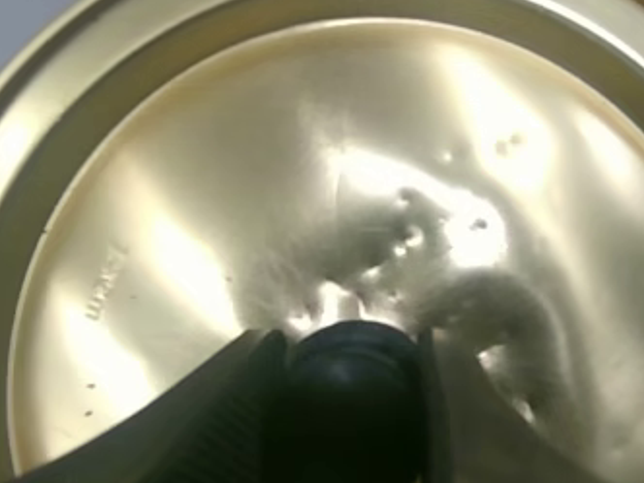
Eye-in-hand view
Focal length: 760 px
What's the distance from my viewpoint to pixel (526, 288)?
140 millimeters
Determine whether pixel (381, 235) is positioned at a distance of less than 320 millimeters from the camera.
yep
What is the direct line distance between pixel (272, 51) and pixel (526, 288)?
67 millimeters
